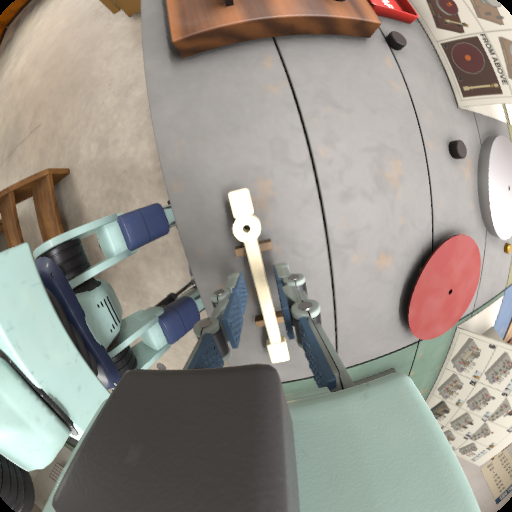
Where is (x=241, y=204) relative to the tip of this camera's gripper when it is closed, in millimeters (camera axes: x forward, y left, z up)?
(4, 15, 71)

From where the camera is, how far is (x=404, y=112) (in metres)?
0.161

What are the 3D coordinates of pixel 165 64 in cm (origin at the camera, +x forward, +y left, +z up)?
(15.1, 10.1, 21.3)

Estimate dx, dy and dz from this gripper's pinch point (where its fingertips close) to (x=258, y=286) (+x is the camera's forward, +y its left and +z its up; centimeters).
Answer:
(2.9, 0.1, 0.0)

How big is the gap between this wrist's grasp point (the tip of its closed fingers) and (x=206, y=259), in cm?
7.8

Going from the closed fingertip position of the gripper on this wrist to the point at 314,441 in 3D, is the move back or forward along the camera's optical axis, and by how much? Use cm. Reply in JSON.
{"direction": "back", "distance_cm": 14.0}

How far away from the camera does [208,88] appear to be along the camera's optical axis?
164mm

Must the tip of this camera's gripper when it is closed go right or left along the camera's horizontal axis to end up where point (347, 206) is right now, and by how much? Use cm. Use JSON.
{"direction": "right", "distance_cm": 9.0}

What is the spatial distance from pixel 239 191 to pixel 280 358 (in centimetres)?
18.6

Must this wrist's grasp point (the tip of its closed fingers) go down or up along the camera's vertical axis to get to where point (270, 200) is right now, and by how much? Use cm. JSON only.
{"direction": "up", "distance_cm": 8.2}

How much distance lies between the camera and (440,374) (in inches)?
11.00

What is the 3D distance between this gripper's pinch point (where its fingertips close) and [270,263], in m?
0.054

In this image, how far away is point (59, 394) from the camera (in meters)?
0.120

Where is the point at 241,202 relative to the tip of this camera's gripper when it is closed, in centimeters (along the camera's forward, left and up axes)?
(0.3, 1.5, 7.3)

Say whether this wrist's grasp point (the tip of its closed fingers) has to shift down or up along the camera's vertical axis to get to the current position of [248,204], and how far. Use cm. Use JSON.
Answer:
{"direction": "up", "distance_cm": 7.1}

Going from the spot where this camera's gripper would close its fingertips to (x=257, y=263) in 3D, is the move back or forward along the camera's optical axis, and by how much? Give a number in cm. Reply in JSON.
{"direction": "forward", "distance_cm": 2.2}

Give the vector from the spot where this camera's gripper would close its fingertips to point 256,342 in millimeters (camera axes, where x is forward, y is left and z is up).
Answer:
(80, 3, -80)

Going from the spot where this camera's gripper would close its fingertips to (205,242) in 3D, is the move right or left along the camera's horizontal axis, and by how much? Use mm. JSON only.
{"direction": "left", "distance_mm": 55}
